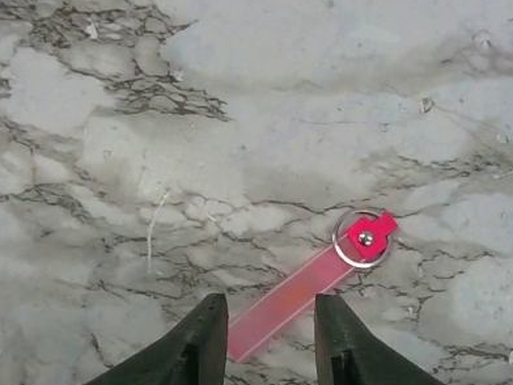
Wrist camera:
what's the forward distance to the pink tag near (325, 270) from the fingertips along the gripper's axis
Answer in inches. Close to 2.7 inches.
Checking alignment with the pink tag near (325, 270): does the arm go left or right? It's right for the pink tag near (325, 270).
